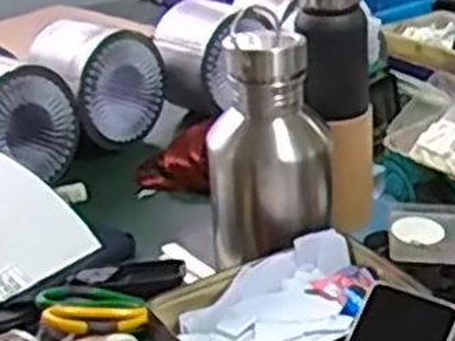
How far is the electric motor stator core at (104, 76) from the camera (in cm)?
119.6
